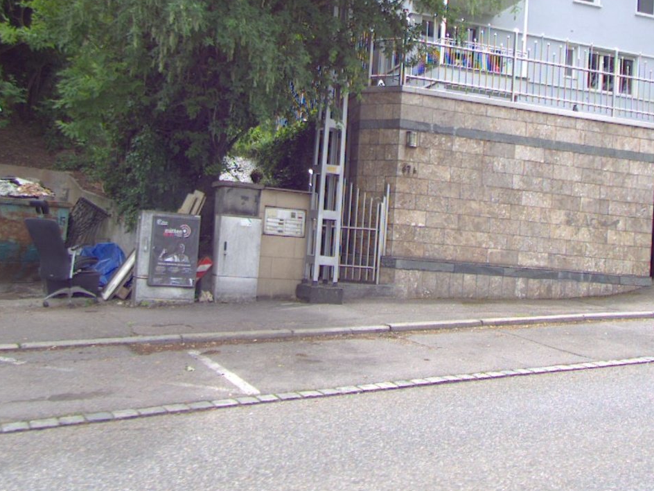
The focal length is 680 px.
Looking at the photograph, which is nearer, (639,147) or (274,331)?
(274,331)

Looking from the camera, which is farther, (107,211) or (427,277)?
(107,211)

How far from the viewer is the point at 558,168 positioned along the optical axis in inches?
484

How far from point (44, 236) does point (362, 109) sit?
18.1ft

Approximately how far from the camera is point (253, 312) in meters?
8.43

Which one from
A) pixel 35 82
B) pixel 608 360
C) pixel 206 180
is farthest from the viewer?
pixel 35 82

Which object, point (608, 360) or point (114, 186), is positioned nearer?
point (608, 360)

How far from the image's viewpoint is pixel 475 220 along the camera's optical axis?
1180cm

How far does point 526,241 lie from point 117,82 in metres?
7.36

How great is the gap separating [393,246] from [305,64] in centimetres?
344

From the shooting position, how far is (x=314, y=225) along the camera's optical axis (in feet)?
32.3

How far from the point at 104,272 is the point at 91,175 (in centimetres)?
418

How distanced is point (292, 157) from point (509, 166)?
488 centimetres

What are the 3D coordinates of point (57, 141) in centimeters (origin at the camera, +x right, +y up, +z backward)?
(-651, 242, -1613)

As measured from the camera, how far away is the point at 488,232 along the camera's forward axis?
11.9 meters

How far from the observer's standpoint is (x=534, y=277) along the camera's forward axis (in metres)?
12.1

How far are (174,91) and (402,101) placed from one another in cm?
372

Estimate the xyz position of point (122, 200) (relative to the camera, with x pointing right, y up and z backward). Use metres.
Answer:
(-3.59, 0.77, -11.83)

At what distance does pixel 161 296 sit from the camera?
899cm

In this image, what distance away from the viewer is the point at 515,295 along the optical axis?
1131 centimetres

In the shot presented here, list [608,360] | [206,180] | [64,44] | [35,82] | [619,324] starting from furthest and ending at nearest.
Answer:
[35,82] > [206,180] > [619,324] > [64,44] > [608,360]

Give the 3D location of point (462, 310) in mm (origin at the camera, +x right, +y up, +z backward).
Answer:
(1869, -858, -9560)

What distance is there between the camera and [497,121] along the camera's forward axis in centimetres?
1188
